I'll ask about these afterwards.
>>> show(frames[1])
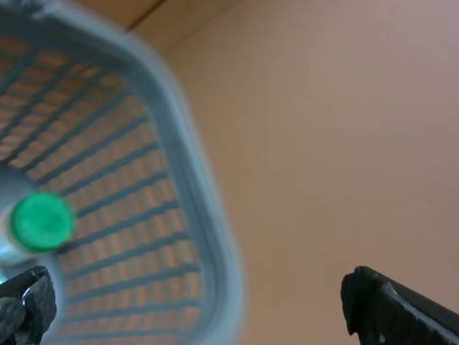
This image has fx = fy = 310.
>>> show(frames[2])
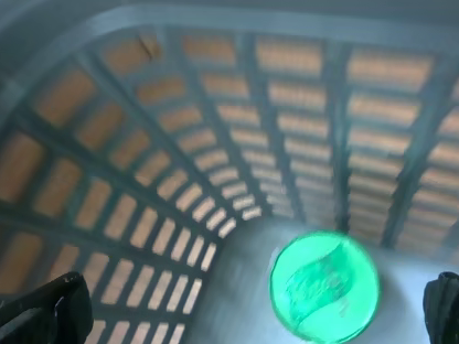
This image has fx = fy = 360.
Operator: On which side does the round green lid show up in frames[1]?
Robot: left
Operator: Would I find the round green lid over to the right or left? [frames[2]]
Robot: right
